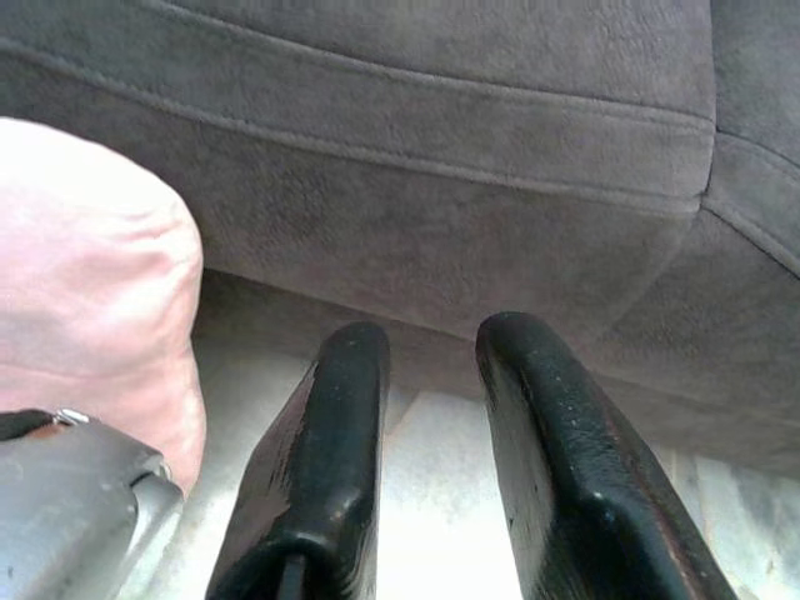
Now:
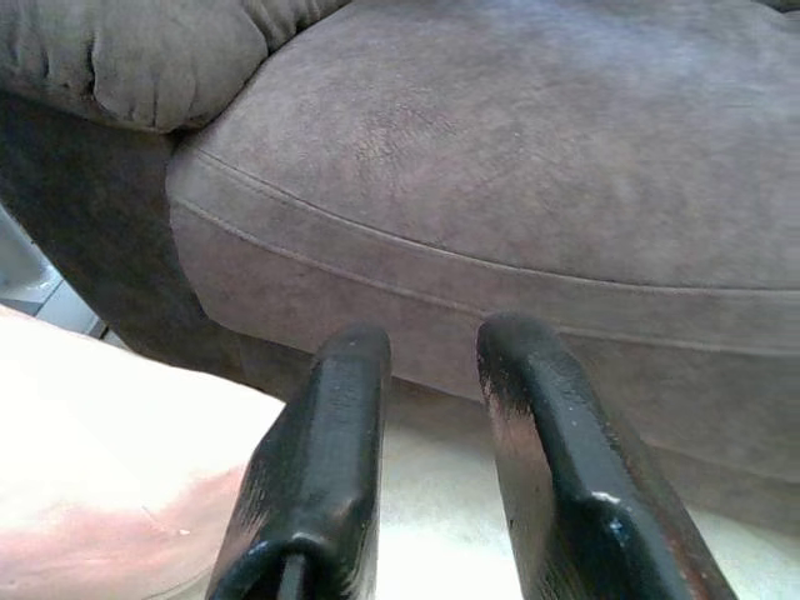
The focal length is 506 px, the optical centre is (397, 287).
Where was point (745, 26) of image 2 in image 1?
out of view
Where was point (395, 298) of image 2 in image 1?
out of view
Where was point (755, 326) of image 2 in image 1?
[503, 134]
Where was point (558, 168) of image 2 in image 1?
out of view
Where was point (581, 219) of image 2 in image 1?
out of view
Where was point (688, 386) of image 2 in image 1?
[421, 231]
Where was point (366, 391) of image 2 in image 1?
on the gripper
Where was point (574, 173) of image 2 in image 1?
out of view
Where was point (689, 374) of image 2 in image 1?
[421, 210]
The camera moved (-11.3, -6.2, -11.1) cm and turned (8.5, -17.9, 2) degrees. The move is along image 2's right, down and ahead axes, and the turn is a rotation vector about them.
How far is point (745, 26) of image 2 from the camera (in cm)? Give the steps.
In image 1: out of view, so can't triangulate
Estimated depth ≈ 45.9 cm
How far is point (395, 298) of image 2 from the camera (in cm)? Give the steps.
In image 1: out of view, so can't triangulate
Estimated depth ≈ 36.1 cm
